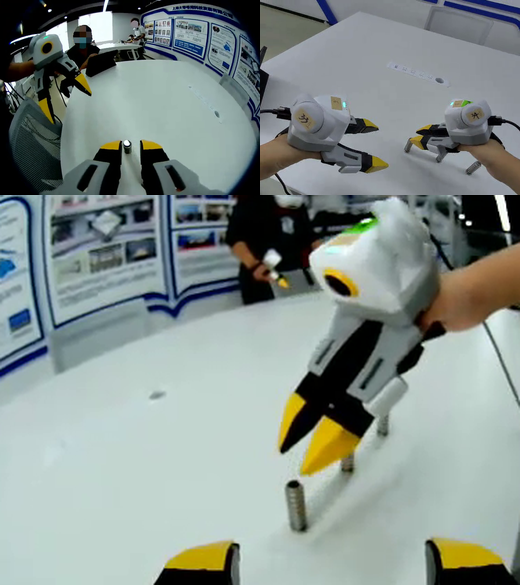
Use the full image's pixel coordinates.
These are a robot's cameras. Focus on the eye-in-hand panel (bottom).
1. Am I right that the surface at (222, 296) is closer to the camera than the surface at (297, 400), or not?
no
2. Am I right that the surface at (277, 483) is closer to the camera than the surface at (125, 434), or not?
yes
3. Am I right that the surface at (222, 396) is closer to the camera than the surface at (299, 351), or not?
yes
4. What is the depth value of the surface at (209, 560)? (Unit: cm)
8.5
